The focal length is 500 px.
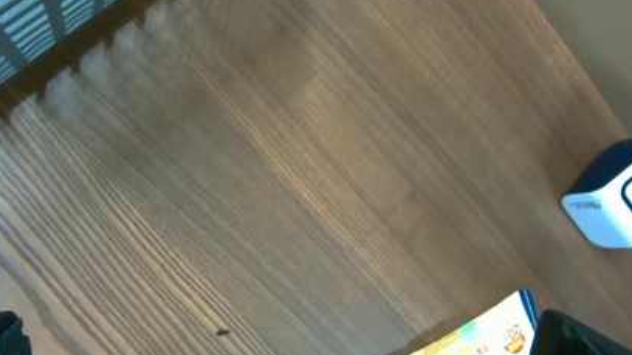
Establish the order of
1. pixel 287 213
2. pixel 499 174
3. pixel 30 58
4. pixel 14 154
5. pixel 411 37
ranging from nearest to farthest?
pixel 30 58
pixel 14 154
pixel 287 213
pixel 411 37
pixel 499 174

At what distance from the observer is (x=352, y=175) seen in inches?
20.65

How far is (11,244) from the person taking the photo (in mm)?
410

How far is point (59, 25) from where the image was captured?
13.97 inches

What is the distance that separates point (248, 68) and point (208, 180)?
4.54 inches

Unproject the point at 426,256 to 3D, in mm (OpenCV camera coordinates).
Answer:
(118, 85, 556)

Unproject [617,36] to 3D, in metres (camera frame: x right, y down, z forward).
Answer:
(0.348, -0.164, 0.598)

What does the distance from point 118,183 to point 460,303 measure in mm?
384

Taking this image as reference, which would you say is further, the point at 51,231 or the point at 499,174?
the point at 499,174

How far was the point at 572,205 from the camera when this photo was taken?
0.612 metres

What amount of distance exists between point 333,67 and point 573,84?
0.320m

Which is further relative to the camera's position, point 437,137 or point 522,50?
point 522,50

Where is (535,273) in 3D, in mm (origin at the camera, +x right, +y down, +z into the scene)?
(255, 112, 609)

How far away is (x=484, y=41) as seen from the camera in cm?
58.6

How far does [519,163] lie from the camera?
1.976 feet

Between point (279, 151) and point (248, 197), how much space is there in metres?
0.055

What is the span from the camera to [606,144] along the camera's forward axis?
651 mm

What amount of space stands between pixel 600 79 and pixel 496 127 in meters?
0.168

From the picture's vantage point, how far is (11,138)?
409 mm

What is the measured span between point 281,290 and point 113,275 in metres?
0.158

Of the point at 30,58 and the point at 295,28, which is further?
the point at 295,28

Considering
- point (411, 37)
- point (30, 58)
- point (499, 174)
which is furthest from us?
point (499, 174)

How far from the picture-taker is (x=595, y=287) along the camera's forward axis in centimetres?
64.2
